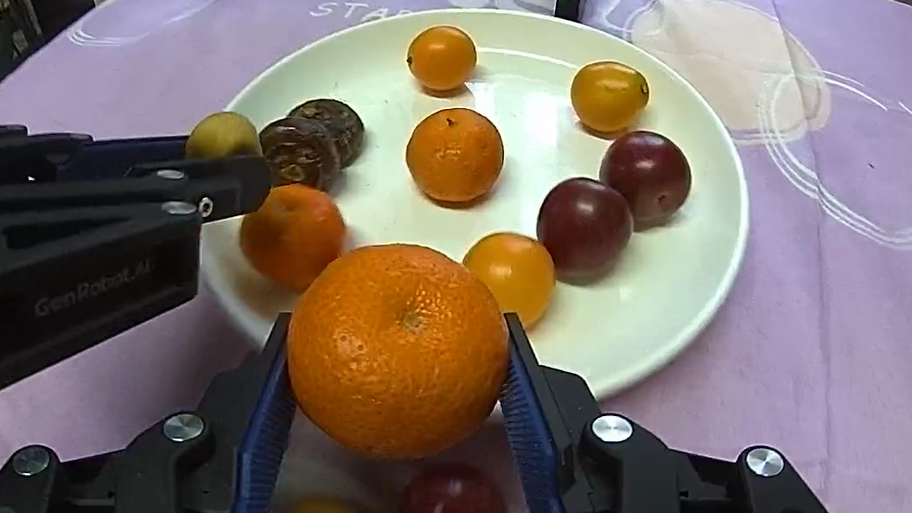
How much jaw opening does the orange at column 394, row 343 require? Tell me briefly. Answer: The orange at column 394, row 343: about 4.3 centimeters.
